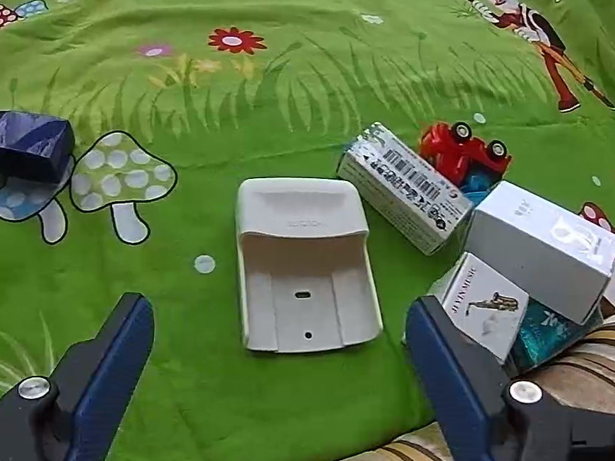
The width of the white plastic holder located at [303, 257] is 63 mm.
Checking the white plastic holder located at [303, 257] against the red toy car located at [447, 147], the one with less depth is the white plastic holder.
